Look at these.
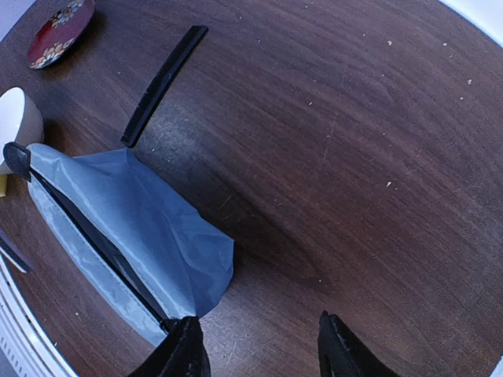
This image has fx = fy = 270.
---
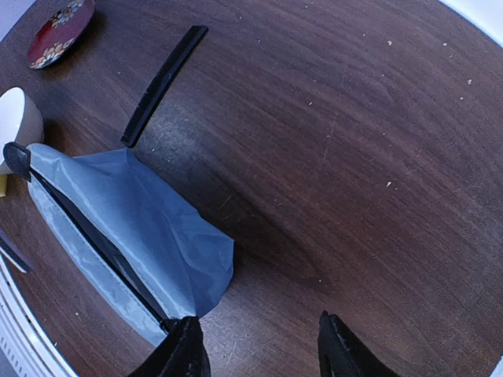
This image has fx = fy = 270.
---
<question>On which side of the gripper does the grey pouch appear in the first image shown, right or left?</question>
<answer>left</answer>
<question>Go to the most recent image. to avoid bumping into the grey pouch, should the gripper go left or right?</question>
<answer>right</answer>
